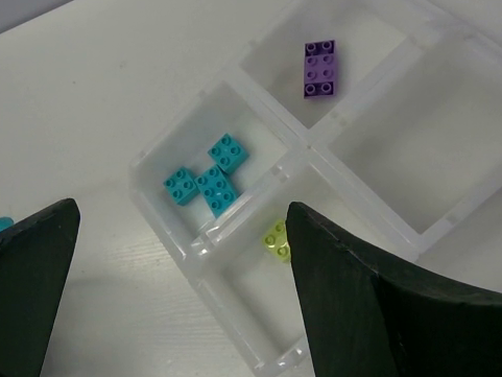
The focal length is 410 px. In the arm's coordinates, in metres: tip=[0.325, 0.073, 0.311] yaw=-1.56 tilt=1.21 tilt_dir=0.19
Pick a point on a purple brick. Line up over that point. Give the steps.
Purple brick: pixel (319, 72)
Where the gripper would land: (322, 257)
Offset right in the picture ≈ 0.018 m
Offset up in the picture ≈ 0.184 m
Picture right, in the arm's axes = (cos(yaw), sin(yaw)) = (cos(-1.56), sin(-1.56)) = (0.011, -1.000)
Picture up, in the arm's axes = (-sin(yaw), cos(yaw)) = (1.000, 0.011)
Move = offset right × picture right + offset up × picture up = 0.018 × (0.011, -1.000) + 0.184 × (1.000, 0.011) = (0.184, -0.016) m
Target = tip + move = (0.325, 0.073) + (0.184, -0.016) = (0.509, 0.057) m
Length of the move = √(0.184² + (-0.016)²) = 0.185 m
Lined up before the move (within 0.02 m)? 0.185 ≥ 0.02, so no
